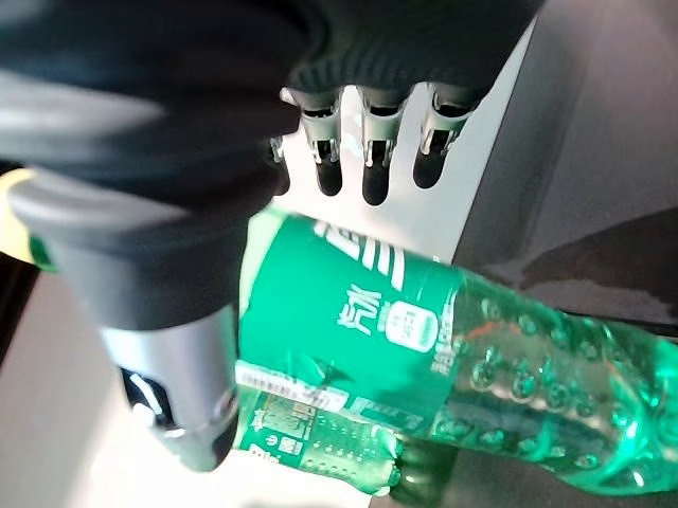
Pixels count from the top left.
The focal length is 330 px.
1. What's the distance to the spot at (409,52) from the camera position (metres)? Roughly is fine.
I'd estimate 0.07 metres.
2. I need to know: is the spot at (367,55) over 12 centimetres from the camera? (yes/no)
No.
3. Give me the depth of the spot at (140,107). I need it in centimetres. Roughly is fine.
Looks like 4 centimetres.
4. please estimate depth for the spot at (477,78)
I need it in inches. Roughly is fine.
I'd say 3 inches.
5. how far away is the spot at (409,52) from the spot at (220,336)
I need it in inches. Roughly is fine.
That's roughly 3 inches.
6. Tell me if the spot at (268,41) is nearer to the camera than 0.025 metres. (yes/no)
No.
